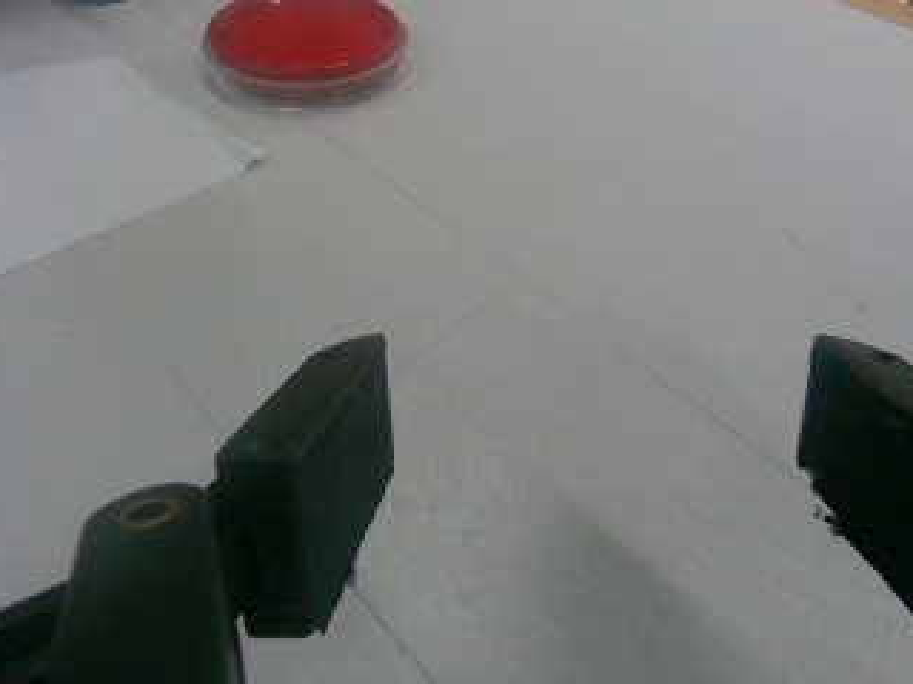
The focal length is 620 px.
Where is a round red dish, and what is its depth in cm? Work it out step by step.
Location: (303, 52)
Edges: (206, 52), (400, 52)
Span in pixels = 400 - 206 = 194 px
Physical span ≈ 7.3 cm
Distance = focal length × physical span / span in pixels = 620 × 7.3 / 194 = 23.3 cm
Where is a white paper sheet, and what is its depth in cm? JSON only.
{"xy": [72, 149], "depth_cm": 21.3}
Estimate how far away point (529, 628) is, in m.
0.13
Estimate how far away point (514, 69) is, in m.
0.27
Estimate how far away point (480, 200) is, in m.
0.21
